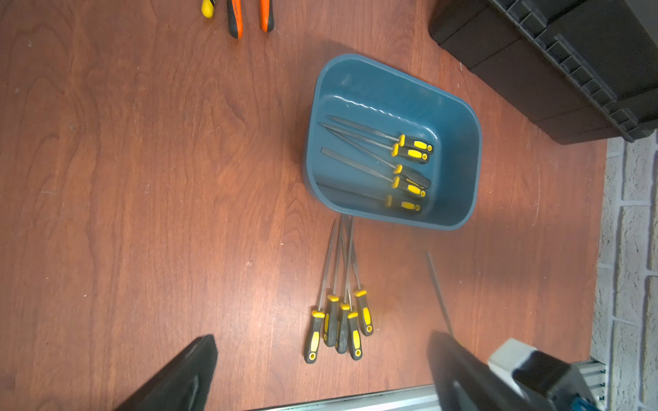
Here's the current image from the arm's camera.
With the gripper as reference, the shallow teal-blue plastic storage box near 366,93 sits to the right.
In the pointing direction, the distance still to close between the jaws and the shallow teal-blue plastic storage box near 366,93 is 287 mm.
